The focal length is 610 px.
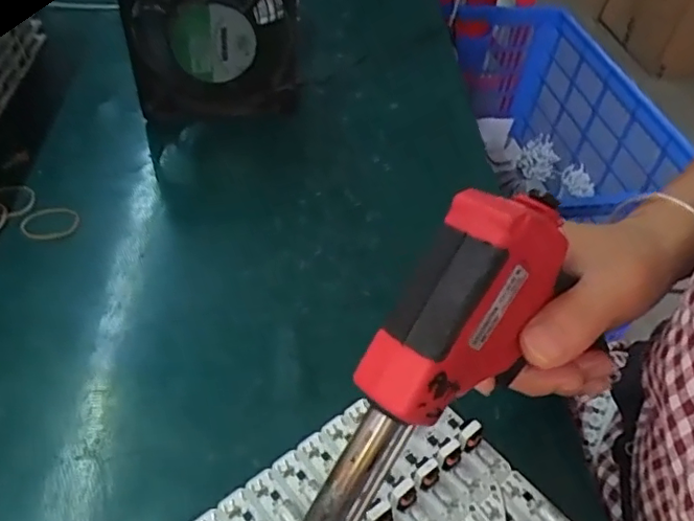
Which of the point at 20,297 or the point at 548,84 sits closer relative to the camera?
the point at 20,297

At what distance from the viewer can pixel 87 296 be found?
0.359 m

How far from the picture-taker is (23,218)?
393 mm

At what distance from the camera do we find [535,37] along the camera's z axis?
139.4 cm

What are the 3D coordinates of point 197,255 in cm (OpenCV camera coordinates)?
(-9.5, -0.3, 38.7)

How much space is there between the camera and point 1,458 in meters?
0.284

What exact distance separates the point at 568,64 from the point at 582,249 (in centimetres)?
122.0

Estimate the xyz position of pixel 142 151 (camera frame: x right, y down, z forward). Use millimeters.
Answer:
(-148, -79, 446)

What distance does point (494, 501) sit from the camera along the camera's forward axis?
28.3cm

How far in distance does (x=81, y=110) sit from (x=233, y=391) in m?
0.294

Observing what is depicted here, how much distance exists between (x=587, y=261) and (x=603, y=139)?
1.105 m

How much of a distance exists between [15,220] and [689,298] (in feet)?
1.254

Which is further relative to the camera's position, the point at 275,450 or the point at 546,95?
the point at 546,95

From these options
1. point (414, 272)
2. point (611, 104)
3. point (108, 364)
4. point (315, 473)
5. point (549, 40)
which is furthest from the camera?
point (549, 40)

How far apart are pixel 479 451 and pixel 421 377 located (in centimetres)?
11.8

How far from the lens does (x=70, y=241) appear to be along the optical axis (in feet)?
1.260

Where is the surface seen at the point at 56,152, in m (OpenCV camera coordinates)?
(-0.208, -0.078, 0.441)

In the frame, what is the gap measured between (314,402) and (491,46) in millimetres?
1204

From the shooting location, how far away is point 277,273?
37.6cm

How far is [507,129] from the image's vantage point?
1506 millimetres

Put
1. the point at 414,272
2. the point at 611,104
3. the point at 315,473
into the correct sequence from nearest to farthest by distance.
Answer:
the point at 315,473
the point at 414,272
the point at 611,104

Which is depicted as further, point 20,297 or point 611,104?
point 611,104

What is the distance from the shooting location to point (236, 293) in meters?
0.368
